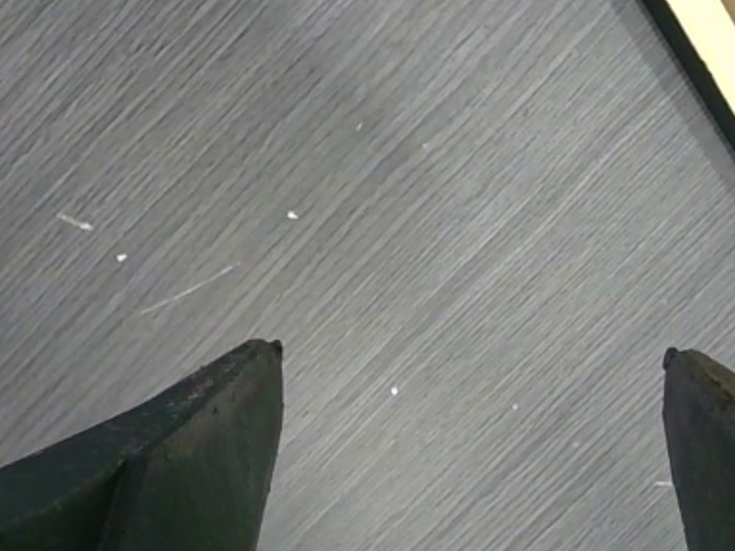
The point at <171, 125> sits 26.8 cm from the camera.
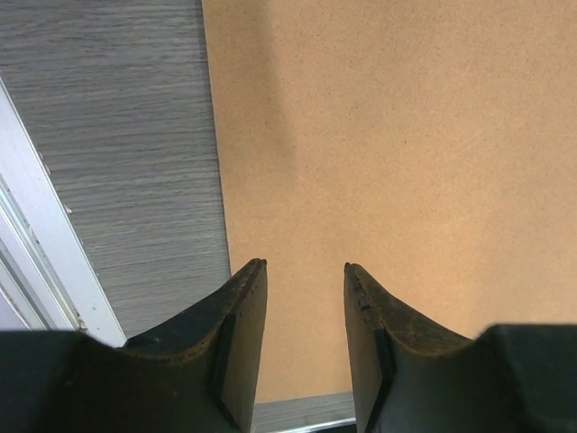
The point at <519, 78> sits 18.2 cm from the camera.
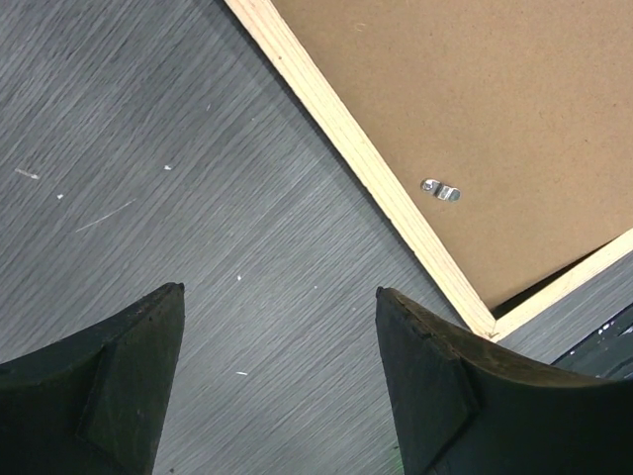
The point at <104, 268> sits 22.4 cm from the camera.
